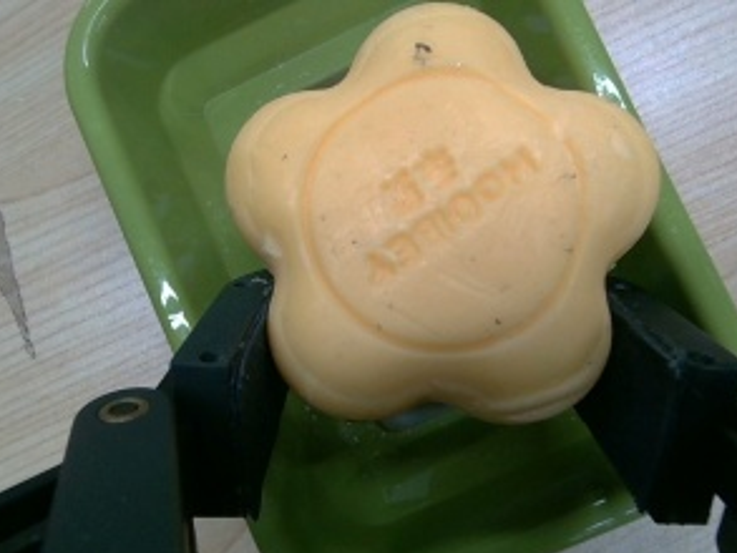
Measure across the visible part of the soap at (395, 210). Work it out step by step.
Actual span ≈ 5.3 cm
Endpoints: (229, 208), (649, 215)
Apparent span = √((649 − 229)² + (215 − 208)²) = 420 px
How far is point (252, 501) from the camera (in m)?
0.07
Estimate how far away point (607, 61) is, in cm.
9.4
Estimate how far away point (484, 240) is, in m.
0.06
